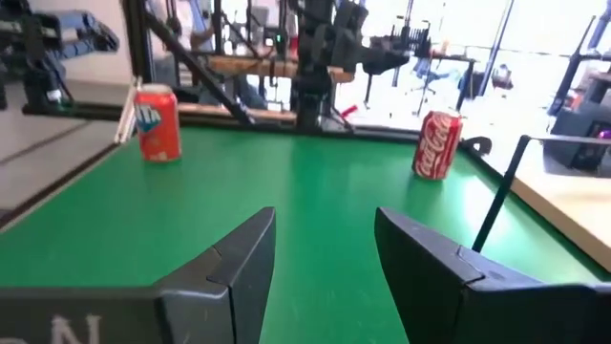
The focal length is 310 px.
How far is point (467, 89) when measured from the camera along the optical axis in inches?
150.81

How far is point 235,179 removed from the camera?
0.508 meters

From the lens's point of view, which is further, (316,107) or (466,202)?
(316,107)

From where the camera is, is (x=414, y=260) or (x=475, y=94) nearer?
(x=414, y=260)

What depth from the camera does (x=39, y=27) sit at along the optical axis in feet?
2.139

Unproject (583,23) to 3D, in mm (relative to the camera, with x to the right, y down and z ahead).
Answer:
(3091, -1669, 3402)

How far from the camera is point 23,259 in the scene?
31.9 centimetres

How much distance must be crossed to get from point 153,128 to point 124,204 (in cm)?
14.7

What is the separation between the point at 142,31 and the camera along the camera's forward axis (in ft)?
2.004

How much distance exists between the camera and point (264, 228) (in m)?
0.085

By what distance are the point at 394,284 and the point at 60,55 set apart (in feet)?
2.947

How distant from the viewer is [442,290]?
6.5 centimetres

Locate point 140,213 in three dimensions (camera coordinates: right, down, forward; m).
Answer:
(-0.219, 0.053, 0.406)

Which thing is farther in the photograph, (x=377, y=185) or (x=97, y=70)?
(x=97, y=70)

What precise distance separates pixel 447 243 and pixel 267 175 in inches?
18.42

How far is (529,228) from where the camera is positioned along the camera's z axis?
0.461 m

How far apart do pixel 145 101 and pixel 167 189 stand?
0.498 feet
